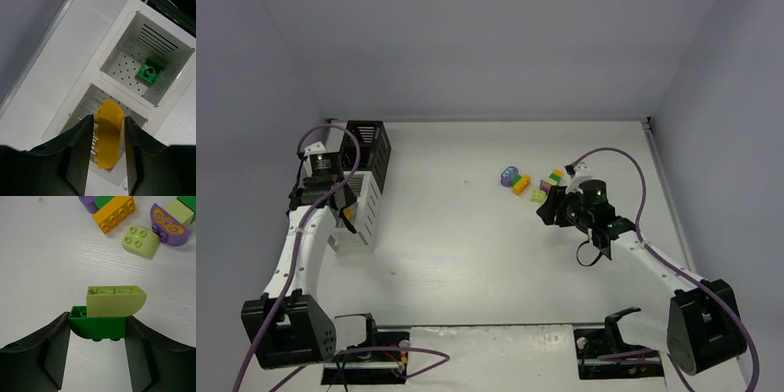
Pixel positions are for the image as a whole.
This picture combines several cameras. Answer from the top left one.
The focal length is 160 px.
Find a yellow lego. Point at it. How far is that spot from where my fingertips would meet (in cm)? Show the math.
Where the fingertips would meet: at (107, 118), depth ≈ 14.9 cm
Yellow lego: at (109, 139), depth ≈ 13.6 cm
Ahead = object depth − fingertip depth = 13.6 − 14.9 = -1.3 cm
Right of the fingertips ≈ 0.2 cm
Down from the fingertips ≈ 1.6 cm
Distance = √(ahead² + right² + down²) = √((-1.3)² + 0.2² + 1.6²) = 2.1 cm
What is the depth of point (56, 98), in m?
0.31
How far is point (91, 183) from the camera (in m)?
0.32
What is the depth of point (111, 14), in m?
0.29
